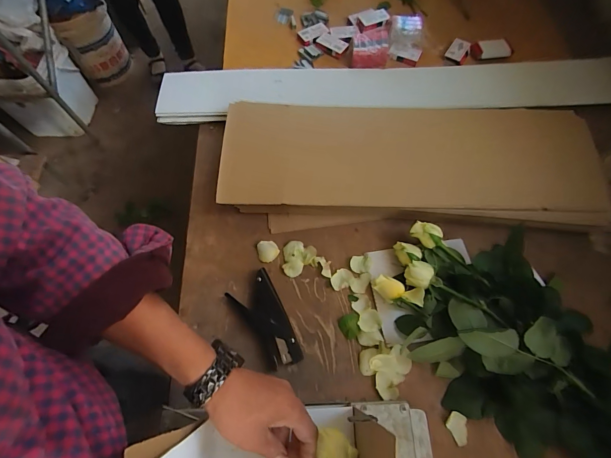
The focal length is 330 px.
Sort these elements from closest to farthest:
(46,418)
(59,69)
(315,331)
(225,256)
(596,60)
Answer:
(46,418) < (315,331) < (225,256) < (596,60) < (59,69)

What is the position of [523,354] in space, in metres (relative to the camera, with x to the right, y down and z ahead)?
(0.280, 0.161, 0.427)

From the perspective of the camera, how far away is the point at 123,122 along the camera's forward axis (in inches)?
62.49

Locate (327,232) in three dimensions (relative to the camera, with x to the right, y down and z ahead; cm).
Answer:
(3.9, 0.6, 59.3)

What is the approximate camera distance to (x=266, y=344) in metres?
0.508

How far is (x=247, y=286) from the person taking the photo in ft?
1.815

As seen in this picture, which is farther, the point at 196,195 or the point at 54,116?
the point at 54,116

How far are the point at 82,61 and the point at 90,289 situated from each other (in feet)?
5.303

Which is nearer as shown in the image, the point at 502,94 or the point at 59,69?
the point at 502,94

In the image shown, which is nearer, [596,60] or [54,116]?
[596,60]

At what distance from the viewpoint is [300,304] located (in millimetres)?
540

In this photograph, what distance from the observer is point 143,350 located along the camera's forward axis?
0.318 m

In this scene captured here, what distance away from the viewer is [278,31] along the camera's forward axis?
0.816 metres

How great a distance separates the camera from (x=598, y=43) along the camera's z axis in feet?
2.652

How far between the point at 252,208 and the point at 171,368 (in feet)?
1.056

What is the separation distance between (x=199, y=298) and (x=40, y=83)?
121.6 cm

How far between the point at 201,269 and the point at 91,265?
263 millimetres

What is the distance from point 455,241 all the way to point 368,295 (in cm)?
18.6

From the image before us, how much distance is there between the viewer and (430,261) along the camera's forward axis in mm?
532

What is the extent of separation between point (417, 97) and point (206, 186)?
0.495m

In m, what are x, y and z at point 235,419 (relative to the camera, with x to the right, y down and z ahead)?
(-0.067, 0.182, 0.317)

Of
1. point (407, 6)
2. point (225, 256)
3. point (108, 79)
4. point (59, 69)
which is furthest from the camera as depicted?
point (108, 79)

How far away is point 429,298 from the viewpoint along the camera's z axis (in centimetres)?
51.2
